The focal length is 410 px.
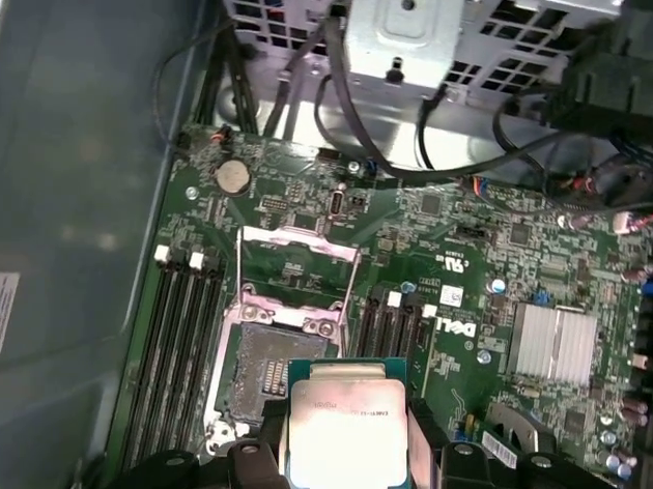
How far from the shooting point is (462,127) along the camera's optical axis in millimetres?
275

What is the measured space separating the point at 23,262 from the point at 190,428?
5.56 inches

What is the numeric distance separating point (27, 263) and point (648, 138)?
0.932ft

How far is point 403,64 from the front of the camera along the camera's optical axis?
0.585 feet

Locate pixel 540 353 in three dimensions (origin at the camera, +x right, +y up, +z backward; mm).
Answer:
(124, -63, -237)

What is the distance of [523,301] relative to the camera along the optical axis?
9.90 inches

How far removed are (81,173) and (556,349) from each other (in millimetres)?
262

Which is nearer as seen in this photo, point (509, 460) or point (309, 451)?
point (309, 451)

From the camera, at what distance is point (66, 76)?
0.152m

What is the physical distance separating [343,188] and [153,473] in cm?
18.1

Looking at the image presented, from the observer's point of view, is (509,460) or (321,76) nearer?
(509,460)

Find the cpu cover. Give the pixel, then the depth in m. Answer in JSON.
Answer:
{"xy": [296, 237], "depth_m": 0.253}

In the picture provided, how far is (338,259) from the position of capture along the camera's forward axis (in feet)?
0.827

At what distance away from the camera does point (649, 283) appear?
0.252 m

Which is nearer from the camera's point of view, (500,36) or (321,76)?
(500,36)

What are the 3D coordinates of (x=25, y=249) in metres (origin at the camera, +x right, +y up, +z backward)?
(-0.110, -0.002, -0.147)

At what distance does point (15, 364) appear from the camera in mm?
153

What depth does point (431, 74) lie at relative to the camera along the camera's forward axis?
0.178 meters
